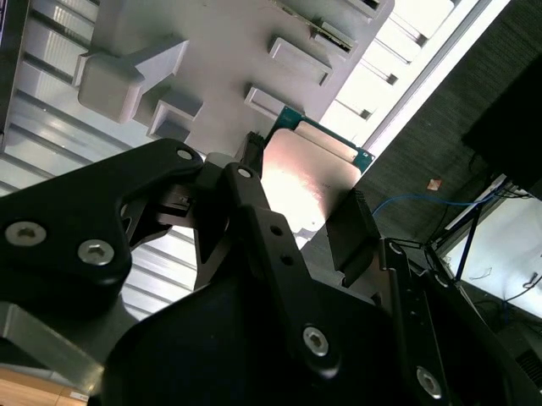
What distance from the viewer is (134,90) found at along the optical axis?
0.597ft

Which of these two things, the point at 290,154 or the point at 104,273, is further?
the point at 290,154

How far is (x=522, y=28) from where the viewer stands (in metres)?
1.02

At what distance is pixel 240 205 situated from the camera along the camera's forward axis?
0.10m

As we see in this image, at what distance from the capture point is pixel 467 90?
44.22 inches

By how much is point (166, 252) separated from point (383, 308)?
14.86 inches

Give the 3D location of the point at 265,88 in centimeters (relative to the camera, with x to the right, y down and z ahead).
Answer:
(-0.5, -10.6, 31.3)

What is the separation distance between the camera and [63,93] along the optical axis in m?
0.32

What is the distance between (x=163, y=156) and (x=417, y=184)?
1.37m

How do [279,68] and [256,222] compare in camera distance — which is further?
[279,68]

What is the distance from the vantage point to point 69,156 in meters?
0.36

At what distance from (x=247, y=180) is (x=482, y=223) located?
4.542 ft

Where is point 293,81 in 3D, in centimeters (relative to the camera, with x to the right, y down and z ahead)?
(2.1, -11.1, 31.0)

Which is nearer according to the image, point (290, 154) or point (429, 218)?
point (290, 154)

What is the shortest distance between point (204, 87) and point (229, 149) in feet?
0.22

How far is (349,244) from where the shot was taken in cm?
14.1

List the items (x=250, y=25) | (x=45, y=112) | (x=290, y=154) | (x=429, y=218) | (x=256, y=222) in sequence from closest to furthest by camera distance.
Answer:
1. (x=256, y=222)
2. (x=290, y=154)
3. (x=250, y=25)
4. (x=45, y=112)
5. (x=429, y=218)

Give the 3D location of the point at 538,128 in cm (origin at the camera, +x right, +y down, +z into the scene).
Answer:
(79.9, -21.8, 98.8)

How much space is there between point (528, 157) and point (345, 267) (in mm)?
1104

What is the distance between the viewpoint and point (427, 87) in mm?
318

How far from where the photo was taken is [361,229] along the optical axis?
0.450 feet

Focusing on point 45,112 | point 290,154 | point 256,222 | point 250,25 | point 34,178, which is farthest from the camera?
point 34,178

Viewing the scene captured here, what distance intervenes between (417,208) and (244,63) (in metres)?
1.26
